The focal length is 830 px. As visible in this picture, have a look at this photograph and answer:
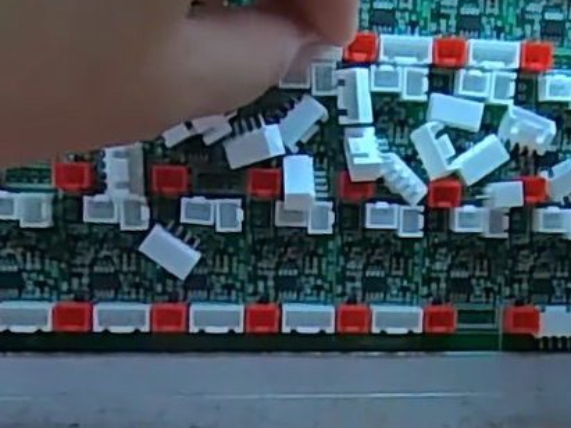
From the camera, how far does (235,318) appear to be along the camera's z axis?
20.4 cm

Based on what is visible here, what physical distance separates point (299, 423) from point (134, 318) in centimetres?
4.9

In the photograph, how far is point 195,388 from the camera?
0.680 feet

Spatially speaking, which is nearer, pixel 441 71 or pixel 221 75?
pixel 221 75

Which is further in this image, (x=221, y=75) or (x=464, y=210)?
(x=464, y=210)

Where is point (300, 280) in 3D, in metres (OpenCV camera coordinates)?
(0.004, 0.017, 0.210)

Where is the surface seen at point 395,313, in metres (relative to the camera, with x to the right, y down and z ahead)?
(0.028, 0.025, 0.206)

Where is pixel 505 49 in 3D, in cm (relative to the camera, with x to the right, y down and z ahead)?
(5.4, -4.1, 20.4)

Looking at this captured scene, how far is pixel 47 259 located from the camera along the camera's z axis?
208 mm

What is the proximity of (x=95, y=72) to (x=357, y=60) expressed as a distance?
0.08 meters

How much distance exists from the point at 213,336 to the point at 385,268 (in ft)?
0.15

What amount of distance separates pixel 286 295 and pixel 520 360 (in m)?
0.06

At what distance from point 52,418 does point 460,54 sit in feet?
0.44

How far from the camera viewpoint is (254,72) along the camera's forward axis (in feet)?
0.55

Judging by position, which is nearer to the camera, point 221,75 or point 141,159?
point 221,75

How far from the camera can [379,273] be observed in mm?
211

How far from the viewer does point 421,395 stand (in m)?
0.21

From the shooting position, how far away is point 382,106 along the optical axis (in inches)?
8.25

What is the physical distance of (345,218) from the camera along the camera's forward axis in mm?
210

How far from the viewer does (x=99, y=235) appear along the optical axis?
209 millimetres

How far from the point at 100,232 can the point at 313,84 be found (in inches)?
2.46
